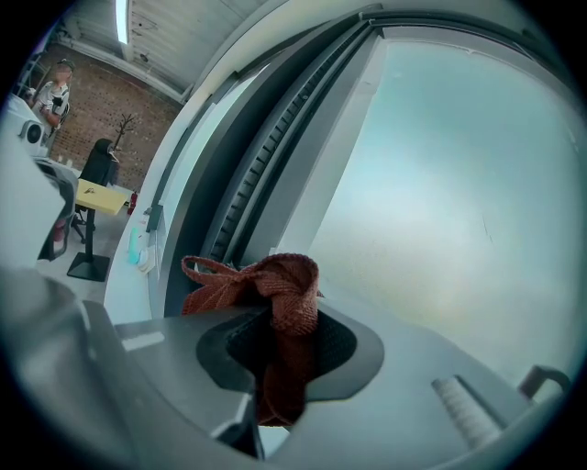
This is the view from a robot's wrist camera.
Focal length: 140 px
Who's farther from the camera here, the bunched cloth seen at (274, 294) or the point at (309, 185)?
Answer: point at (309, 185)
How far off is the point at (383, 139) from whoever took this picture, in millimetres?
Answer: 146
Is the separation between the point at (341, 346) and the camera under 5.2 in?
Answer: yes
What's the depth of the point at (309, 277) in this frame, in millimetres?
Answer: 78
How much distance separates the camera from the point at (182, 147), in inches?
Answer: 47
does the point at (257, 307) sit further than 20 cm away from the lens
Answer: no
